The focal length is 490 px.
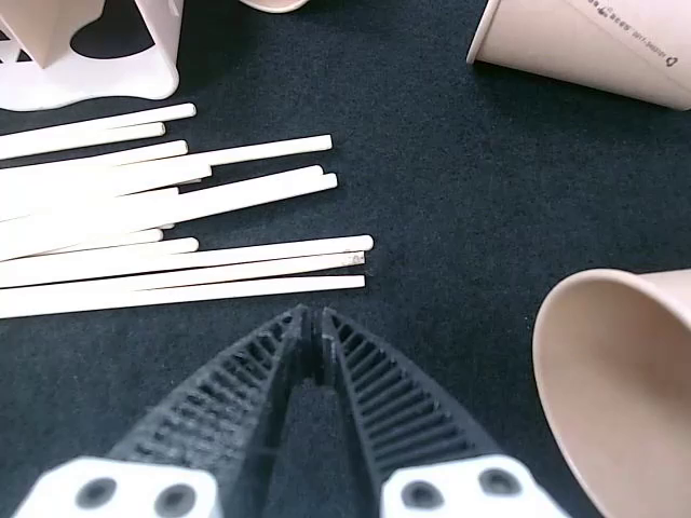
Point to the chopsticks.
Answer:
(146, 248)

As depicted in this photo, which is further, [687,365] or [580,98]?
[580,98]

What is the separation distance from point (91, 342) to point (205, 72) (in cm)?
13.0

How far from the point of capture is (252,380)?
10.3 cm

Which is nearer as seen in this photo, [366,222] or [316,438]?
[316,438]

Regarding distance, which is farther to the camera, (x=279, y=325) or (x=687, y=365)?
(x=687, y=365)

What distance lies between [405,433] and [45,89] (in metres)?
0.230

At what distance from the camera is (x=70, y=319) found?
18.5 cm

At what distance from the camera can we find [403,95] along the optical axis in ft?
0.707

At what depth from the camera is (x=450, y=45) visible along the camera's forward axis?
22.5 centimetres

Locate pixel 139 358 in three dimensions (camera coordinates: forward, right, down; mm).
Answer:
(177, -72, 38)

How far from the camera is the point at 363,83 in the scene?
8.66 inches

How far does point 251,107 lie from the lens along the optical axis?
0.219m

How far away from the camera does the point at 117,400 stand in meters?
0.172

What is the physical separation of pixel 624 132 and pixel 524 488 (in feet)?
0.564

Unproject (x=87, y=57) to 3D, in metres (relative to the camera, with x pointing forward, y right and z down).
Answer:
(0.235, -0.120, -0.093)

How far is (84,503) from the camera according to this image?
73 millimetres

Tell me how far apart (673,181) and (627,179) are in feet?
0.055
